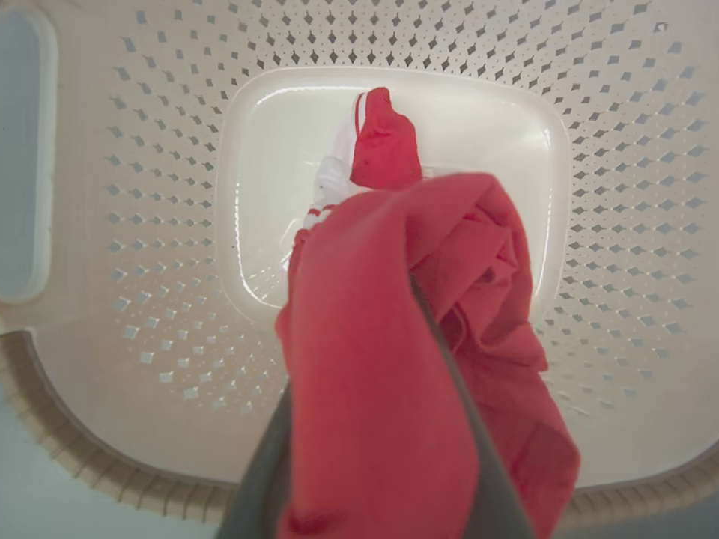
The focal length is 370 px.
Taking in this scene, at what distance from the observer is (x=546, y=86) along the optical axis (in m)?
0.226

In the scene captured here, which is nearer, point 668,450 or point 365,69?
point 668,450

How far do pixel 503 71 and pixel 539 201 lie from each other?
0.101 meters

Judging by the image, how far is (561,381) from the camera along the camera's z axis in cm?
22.6

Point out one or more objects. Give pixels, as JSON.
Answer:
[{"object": "red garment", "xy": [371, 420]}]

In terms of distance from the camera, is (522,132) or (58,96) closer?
(58,96)

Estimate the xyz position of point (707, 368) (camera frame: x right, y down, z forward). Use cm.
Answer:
(16.7, 4.8, 16.3)

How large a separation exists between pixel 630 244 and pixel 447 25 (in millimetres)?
172

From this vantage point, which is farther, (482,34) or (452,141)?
(452,141)

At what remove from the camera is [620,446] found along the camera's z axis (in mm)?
171

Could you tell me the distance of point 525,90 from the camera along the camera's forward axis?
0.779 ft

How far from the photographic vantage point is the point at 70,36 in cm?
13.5

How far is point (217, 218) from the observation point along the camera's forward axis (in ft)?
0.835

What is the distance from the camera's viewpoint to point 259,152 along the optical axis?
0.889 ft

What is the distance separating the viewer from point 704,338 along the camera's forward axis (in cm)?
16.8

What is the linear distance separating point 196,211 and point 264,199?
55 mm

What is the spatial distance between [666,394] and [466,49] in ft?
0.723

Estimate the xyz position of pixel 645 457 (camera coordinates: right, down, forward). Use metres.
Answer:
(0.132, 0.088, 0.160)
